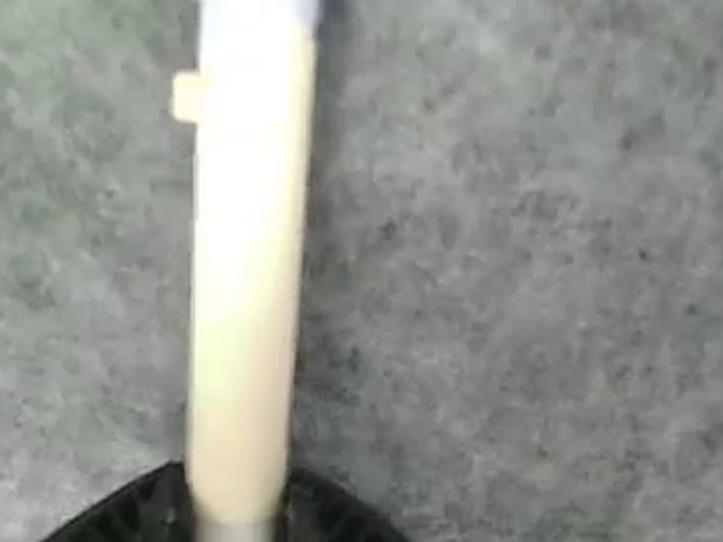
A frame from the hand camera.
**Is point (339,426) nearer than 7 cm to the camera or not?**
Nope.

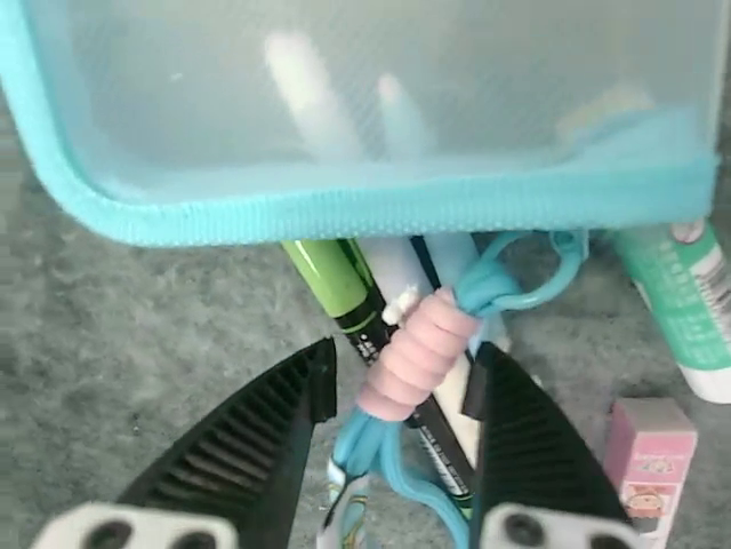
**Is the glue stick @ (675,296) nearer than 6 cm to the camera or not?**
Nope.

